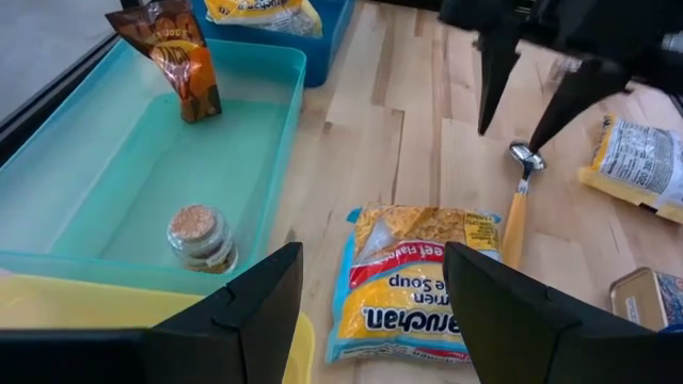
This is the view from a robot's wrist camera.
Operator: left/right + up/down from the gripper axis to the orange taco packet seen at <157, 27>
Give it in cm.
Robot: left: 17.8 cm; up: 9.2 cm
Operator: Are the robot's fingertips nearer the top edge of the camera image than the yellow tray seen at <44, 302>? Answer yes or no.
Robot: yes
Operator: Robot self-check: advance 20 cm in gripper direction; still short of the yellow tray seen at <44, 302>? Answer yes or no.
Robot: no
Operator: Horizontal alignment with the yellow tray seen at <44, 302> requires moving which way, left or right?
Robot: left
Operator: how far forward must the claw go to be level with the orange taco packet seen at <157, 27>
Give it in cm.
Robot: 24.2 cm
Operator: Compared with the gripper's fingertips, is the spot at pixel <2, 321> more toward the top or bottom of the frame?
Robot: bottom
